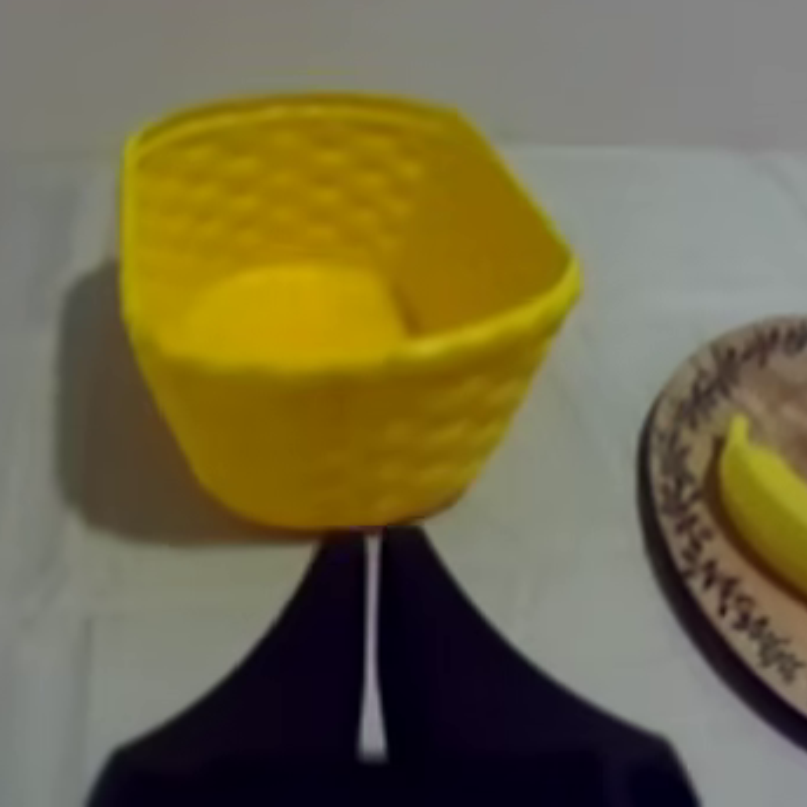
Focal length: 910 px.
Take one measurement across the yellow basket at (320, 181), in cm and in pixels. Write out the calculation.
Physical size ≈ 17.7 cm
Opposite edges: (125, 319), (573, 301)
Size in pixels = √((573 − 125)² + (319 − 301)²) = 448 px
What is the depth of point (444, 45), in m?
0.66
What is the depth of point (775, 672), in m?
0.34
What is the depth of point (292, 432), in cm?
34.6
